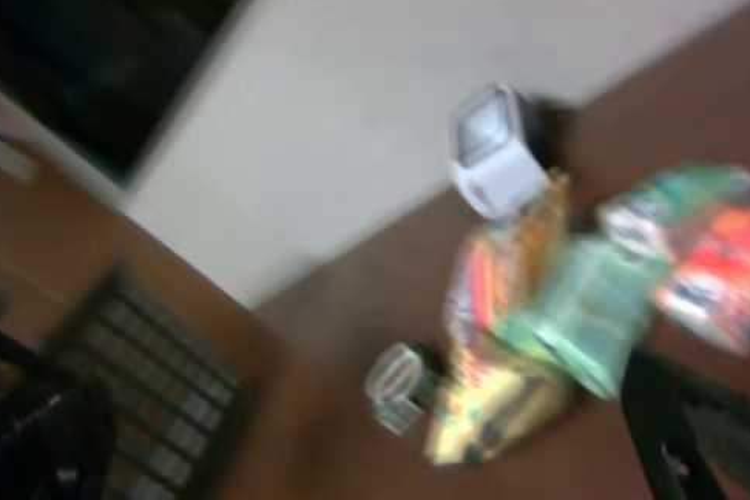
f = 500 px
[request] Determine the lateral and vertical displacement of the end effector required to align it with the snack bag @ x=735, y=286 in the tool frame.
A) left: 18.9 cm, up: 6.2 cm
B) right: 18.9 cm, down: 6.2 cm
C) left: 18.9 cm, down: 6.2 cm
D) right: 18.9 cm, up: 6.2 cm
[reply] B
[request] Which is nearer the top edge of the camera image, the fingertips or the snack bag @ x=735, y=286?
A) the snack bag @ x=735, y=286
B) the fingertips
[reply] A
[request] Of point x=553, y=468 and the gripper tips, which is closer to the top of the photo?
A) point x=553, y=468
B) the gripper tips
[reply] B
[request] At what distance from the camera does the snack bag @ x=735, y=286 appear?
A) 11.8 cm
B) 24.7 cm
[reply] B
